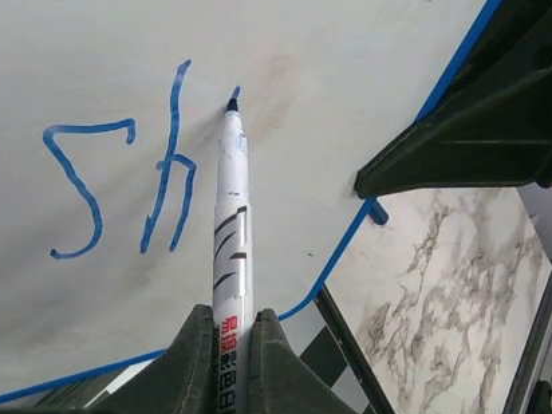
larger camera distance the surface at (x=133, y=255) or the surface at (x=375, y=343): The surface at (x=375, y=343)
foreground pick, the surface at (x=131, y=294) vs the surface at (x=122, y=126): The surface at (x=122, y=126)
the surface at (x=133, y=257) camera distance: 0.184 m
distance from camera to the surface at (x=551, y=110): 0.212 m
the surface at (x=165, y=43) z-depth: 0.130 m
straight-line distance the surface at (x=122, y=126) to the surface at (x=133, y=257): 0.059 m
